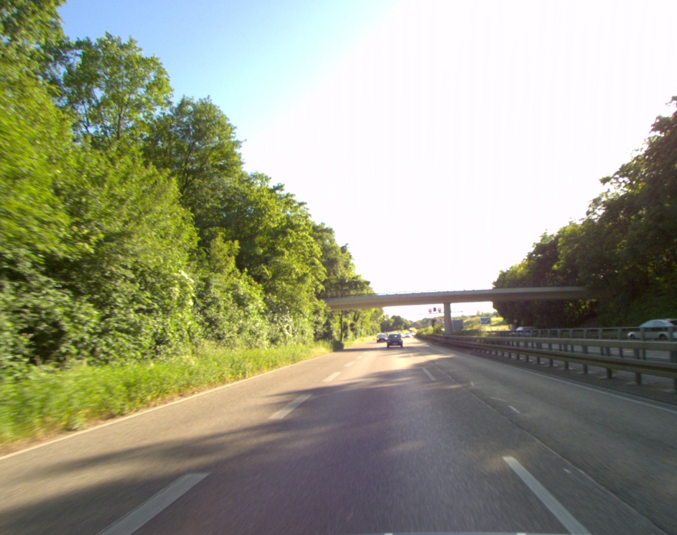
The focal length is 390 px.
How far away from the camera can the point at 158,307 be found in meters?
15.4

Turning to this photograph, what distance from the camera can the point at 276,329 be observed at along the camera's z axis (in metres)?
27.5

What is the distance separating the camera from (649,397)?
7479 mm

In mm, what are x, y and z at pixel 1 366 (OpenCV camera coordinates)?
(-7318, 2265, 9439)

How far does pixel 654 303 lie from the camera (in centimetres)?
3162

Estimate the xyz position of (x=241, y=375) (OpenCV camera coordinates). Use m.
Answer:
(-3.49, 4.00, 14.52)

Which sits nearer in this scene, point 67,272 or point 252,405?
point 252,405

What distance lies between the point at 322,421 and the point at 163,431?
9.61ft

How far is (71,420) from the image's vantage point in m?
7.38

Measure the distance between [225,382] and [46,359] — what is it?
469 centimetres

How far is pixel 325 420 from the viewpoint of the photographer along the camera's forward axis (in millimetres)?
7434

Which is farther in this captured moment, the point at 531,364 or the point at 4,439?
the point at 531,364

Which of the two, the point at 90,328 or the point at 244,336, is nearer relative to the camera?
the point at 90,328

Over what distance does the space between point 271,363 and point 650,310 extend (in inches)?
1320

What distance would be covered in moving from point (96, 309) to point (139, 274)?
352 centimetres

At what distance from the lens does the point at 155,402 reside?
9.50 m

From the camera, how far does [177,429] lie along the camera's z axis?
755cm

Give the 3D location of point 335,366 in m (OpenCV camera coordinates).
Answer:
(-0.05, 5.14, 20.04)

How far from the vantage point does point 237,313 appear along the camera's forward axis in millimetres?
22460

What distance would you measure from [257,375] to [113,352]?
19.1 feet

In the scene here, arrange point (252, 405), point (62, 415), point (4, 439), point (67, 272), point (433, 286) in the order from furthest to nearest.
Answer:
1. point (433, 286)
2. point (67, 272)
3. point (252, 405)
4. point (62, 415)
5. point (4, 439)

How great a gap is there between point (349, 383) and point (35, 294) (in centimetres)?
877

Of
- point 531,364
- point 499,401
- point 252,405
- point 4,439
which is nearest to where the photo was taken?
point 4,439
